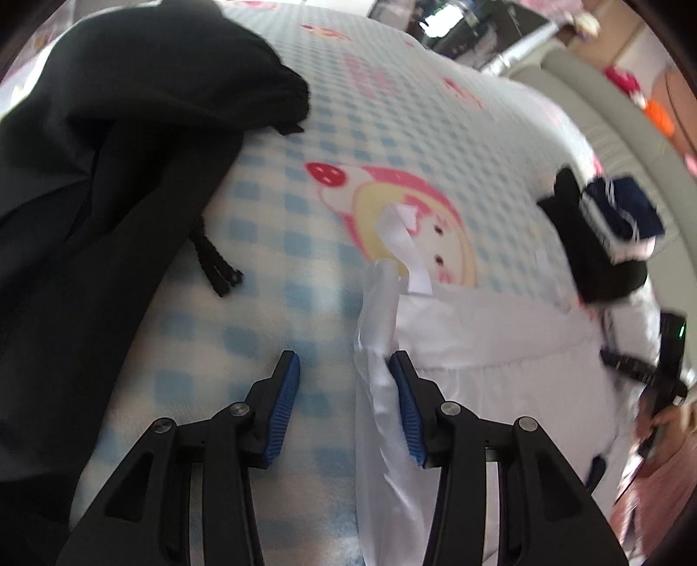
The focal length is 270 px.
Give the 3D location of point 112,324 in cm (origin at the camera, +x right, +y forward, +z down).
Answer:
(-8.2, 6.9, 1.3)

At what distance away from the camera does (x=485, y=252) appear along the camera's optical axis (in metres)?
0.194

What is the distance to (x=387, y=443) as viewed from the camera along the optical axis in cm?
9.4

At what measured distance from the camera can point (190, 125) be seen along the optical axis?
106 mm

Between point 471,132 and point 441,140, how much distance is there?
12.3 centimetres

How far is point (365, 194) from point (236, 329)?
0.121m

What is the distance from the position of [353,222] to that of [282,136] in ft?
0.306

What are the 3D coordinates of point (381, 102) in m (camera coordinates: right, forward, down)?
(0.048, 0.263, -0.225)

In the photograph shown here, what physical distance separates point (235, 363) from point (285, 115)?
7.17 inches

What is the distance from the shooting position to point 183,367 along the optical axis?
3.26 inches

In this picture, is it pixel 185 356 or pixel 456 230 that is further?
pixel 456 230

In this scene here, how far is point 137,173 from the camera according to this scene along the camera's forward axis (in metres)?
0.089

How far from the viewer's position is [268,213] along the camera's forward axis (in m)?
0.138

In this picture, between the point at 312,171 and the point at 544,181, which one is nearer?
the point at 312,171

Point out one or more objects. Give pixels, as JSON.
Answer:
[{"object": "dark garment", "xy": [87, 174]}]

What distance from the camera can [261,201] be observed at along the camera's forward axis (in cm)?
13.9

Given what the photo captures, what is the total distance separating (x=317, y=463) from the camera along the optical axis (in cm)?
8.5

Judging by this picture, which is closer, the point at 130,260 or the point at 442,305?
the point at 130,260
